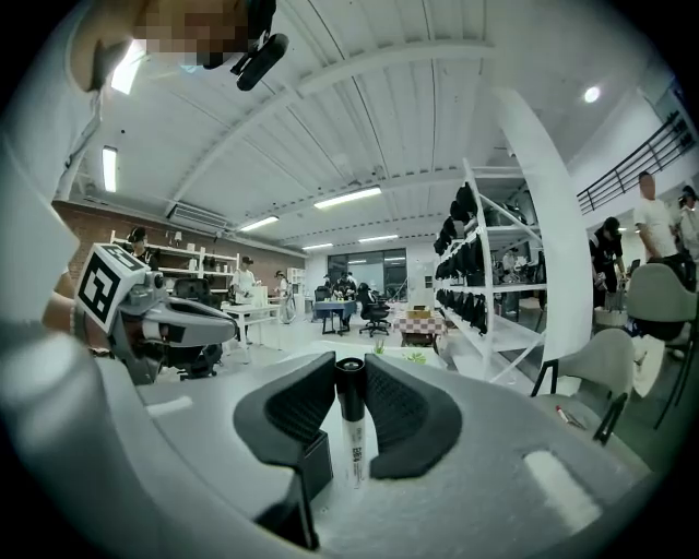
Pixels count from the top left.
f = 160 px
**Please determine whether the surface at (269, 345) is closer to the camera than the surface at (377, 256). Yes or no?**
yes

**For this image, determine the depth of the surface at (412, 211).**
3.64m

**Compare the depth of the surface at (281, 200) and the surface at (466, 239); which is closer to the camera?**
the surface at (466, 239)

